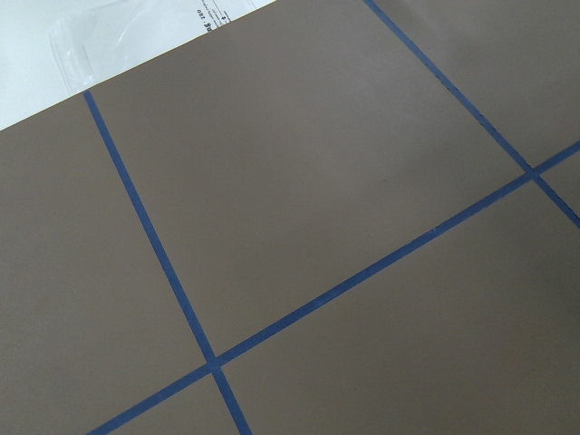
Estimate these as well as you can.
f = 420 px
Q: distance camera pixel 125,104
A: roughly 21.6 inches
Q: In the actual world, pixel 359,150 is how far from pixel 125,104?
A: roughly 12.2 inches
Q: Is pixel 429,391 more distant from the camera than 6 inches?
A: yes
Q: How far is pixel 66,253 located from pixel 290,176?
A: roughly 10.5 inches
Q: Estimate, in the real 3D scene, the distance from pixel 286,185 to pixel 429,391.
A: roughly 10.2 inches
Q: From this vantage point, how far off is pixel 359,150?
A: roughly 19.6 inches
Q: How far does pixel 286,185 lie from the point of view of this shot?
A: roughly 19.2 inches
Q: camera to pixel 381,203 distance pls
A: roughly 18.5 inches
